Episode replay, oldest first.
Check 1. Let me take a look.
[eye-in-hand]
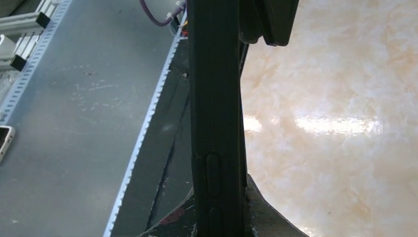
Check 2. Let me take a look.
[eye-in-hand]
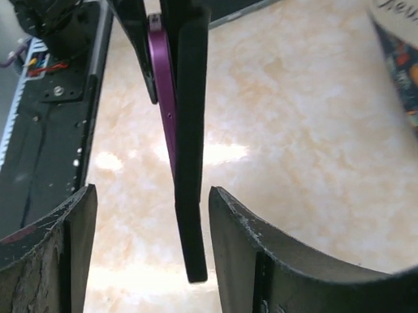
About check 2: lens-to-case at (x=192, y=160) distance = 6 in
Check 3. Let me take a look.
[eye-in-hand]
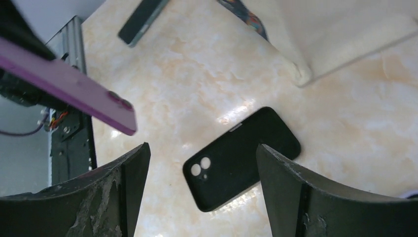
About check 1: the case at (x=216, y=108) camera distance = 3 in
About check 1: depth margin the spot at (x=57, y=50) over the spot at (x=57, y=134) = 5 in
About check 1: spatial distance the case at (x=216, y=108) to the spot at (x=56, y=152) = 21 in
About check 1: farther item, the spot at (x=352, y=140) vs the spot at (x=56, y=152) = The spot at (x=56, y=152)
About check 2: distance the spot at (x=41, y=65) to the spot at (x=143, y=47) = 17 in
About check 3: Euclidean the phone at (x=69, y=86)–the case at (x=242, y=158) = 8 in
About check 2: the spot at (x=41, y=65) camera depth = 20 in
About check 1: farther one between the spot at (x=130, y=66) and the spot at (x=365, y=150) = The spot at (x=130, y=66)
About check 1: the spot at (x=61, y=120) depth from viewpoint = 23 in
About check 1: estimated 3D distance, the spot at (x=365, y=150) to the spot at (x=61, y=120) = 20 in
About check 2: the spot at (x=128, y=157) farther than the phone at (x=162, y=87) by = 12 in
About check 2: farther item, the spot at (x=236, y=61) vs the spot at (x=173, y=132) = The spot at (x=236, y=61)
